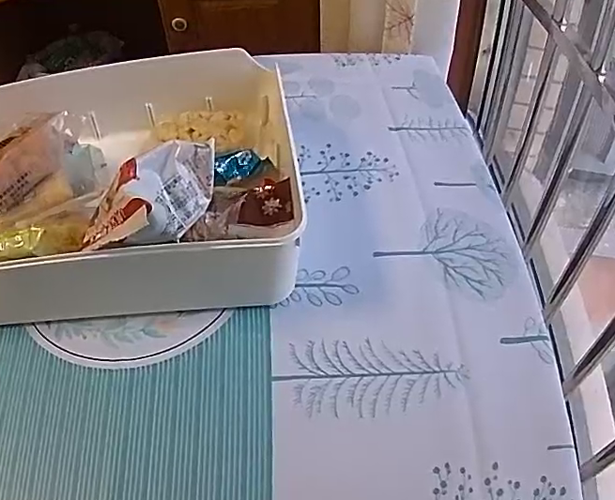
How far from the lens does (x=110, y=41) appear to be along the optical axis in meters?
1.523

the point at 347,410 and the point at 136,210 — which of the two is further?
the point at 347,410

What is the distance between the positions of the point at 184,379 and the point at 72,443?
93 millimetres

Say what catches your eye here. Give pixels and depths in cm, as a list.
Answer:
- teal striped runner [111, 492]: 34.0 cm
- orange bread pack [7, 174]: 38.5 cm
- white plastic bin [100, 291]: 39.4 cm

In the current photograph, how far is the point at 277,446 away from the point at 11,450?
193 millimetres

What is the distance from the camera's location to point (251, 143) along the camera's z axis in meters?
0.529

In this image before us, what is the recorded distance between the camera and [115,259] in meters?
0.365

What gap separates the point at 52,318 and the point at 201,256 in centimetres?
14.5

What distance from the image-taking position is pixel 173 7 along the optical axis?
46.19 inches

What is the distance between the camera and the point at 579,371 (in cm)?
64.7

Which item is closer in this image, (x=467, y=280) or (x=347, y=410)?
(x=347, y=410)

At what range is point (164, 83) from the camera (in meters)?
0.532

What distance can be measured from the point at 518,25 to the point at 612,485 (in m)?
0.813

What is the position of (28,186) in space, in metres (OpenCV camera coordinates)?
(-0.208, -0.057, 0.404)

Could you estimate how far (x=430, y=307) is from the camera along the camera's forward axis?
1.469 ft

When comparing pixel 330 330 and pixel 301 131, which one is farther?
pixel 301 131

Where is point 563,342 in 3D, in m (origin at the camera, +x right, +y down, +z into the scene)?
(0.417, 0.122, 0.853)

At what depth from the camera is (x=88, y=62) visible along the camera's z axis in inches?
57.45
